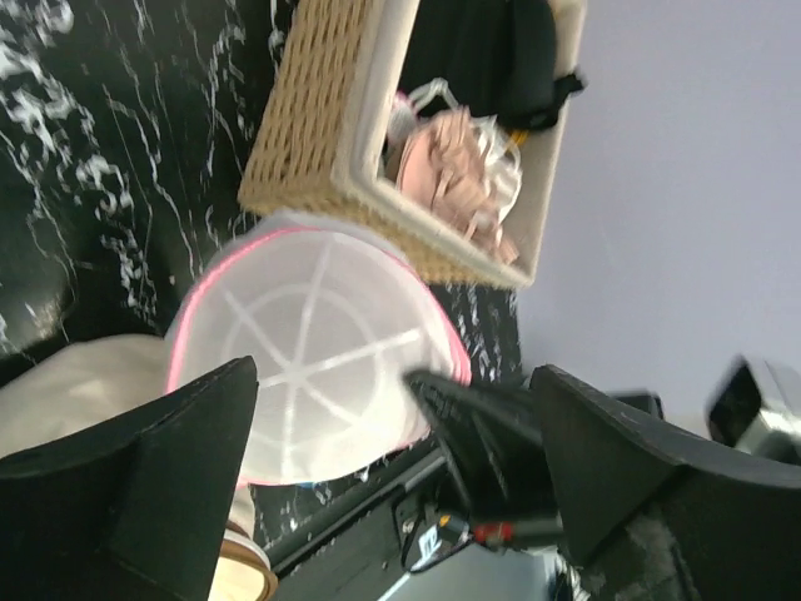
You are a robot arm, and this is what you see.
does the wicker basket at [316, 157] fall within 0.64 metres of gripper tips
Return JSON.

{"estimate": true}

